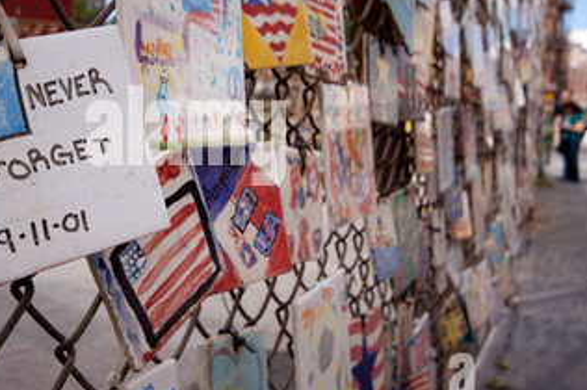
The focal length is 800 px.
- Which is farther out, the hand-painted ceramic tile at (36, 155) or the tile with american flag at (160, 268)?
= tile with american flag
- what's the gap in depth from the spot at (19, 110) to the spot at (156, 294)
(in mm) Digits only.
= 92
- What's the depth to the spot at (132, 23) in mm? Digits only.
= 565
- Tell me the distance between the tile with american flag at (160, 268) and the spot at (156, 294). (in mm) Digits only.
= 20
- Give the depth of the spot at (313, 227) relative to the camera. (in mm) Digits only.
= 813
